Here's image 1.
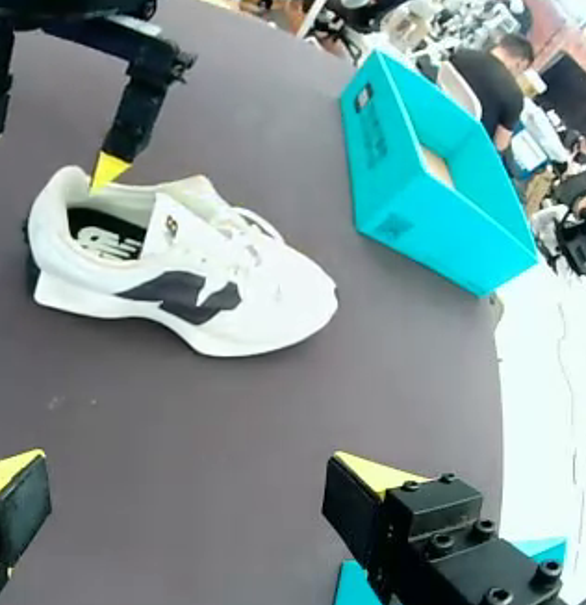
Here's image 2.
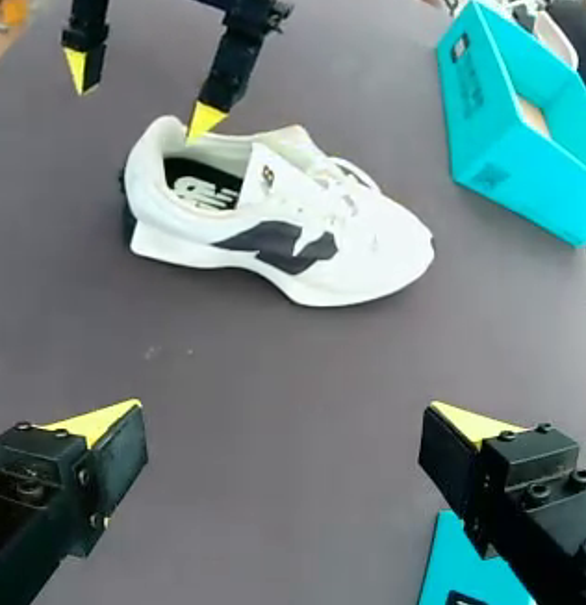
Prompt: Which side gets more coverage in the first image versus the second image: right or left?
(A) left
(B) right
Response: (B) right

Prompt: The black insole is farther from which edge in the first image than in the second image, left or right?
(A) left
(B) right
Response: (B) right

